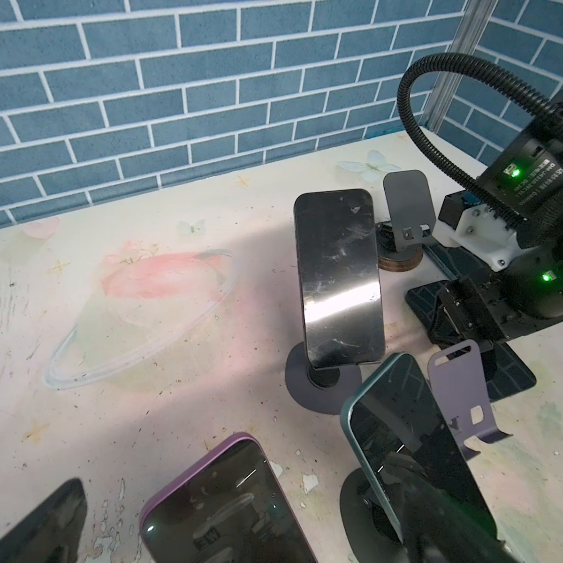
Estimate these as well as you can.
the purple-edged phone from gripper fingertips: 3.5 inches
